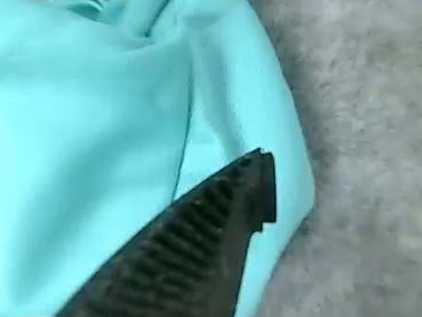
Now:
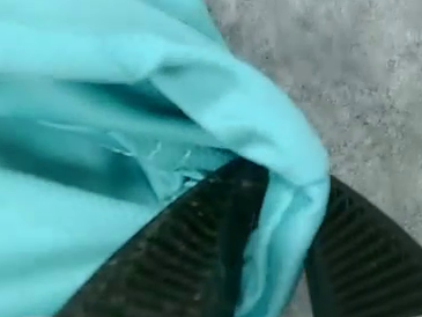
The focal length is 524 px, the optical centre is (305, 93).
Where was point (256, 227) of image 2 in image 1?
moved
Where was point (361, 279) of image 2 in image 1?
on the gripper
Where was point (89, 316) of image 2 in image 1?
on the gripper
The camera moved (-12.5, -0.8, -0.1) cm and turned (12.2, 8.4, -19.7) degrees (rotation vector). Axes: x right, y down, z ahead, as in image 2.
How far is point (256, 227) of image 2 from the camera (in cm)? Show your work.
Same point in image 1: it moved, so can't triangulate
Depth ≈ 12.0 cm
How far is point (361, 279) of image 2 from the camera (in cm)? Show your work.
Same point in image 1: it moves with the camera, so can't triangulate
Depth ≈ 9.3 cm
